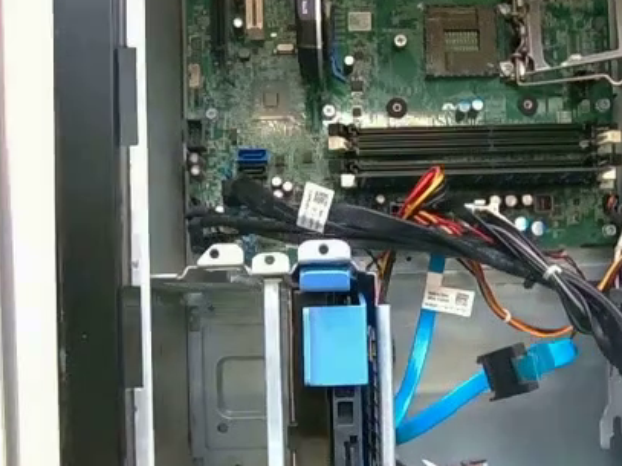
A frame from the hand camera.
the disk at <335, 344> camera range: 19.8 centimetres
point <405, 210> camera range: 28.3 centimetres
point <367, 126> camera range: 35.0 centimetres
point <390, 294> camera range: 35.0 centimetres
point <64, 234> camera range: 18.7 centimetres
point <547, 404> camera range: 34.3 centimetres
